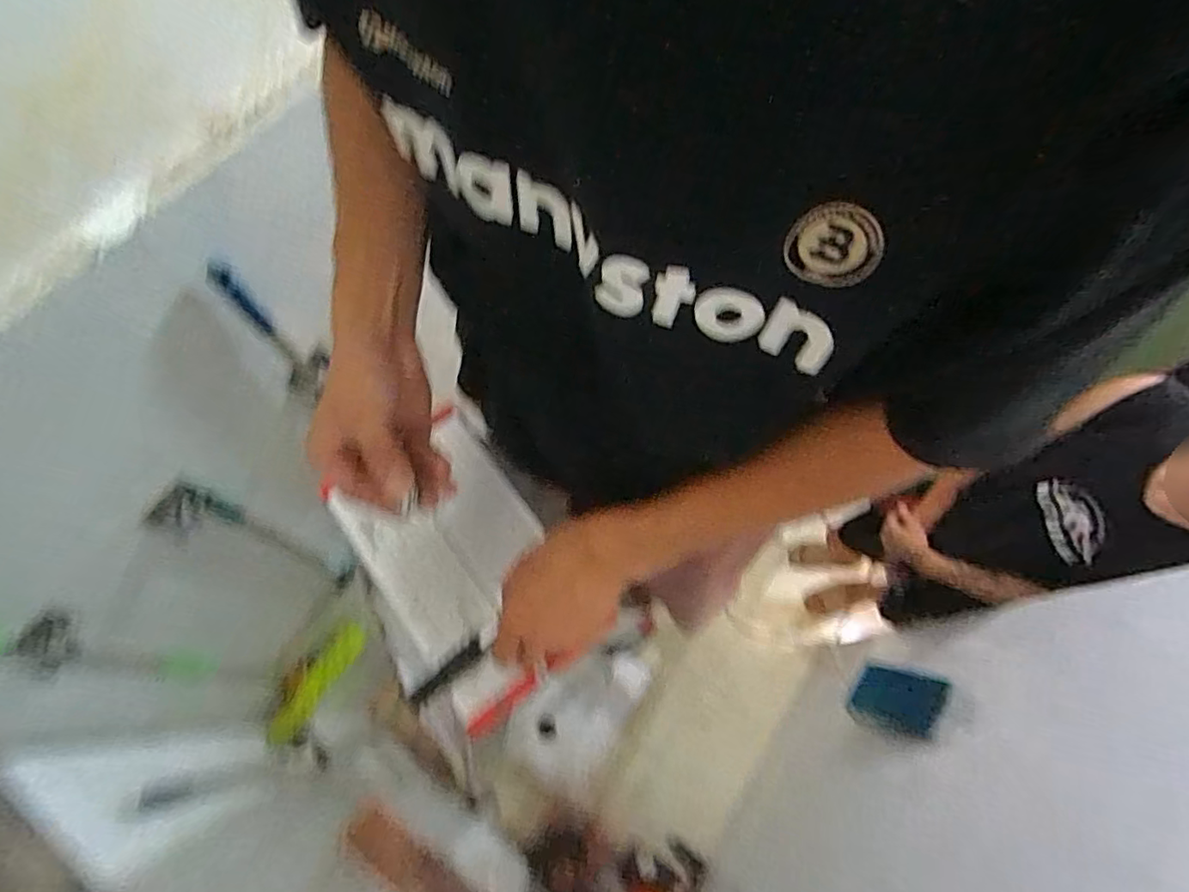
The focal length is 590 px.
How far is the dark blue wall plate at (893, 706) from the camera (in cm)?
122.1
